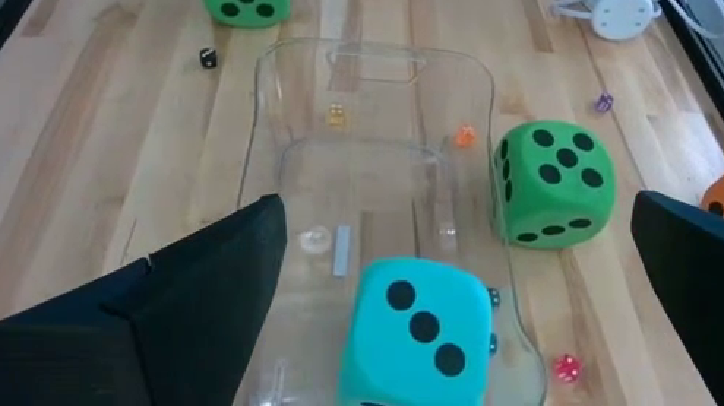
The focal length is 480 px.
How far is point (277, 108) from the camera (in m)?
0.43
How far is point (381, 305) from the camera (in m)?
0.26
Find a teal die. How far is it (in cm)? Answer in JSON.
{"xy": [416, 357], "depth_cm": 25.1}
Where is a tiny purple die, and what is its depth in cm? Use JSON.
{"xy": [603, 104], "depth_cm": 50.5}
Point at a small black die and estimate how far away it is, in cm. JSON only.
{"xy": [206, 54], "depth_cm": 43.9}
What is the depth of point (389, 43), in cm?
51.0
